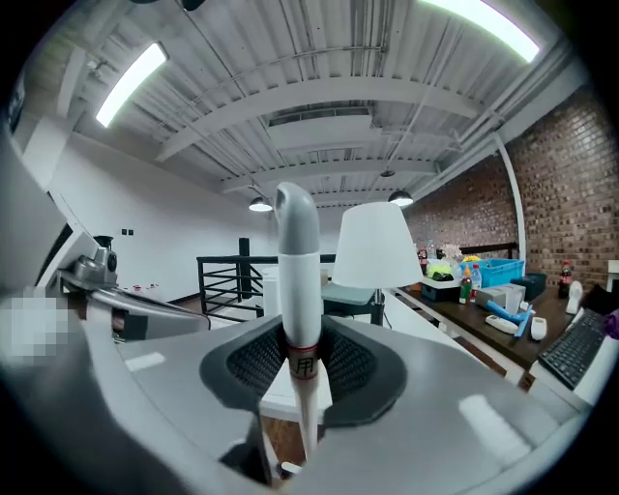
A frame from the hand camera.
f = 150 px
Query: Depth reading at the surface at <199, 195>? No need to be exact.
Result: 2.7 meters
Query: depth from camera for the surface at <172, 229>
No need to be exact.
Result: 2.2 meters
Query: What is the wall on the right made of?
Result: Brick, it seems
Query: At what distance from the camera does the surface at <291, 165> appear? No need to be exact.
Result: 3.1 meters
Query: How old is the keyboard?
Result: I can't tell the keyboard's age from the photo.
Query: Find the depth of the surface at <370, 194>. No need to be exact.
Result: 4.3 meters
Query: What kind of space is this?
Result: An indoor room with a high, industrial-style ceiling
